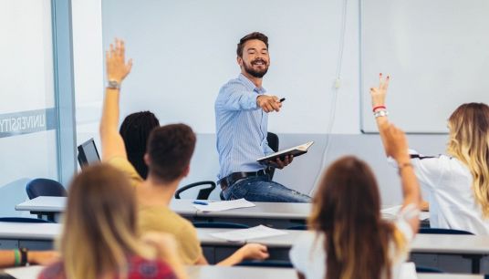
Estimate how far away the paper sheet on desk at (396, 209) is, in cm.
422.1
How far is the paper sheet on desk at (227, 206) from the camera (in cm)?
436.7
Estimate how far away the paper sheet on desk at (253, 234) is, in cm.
359.6
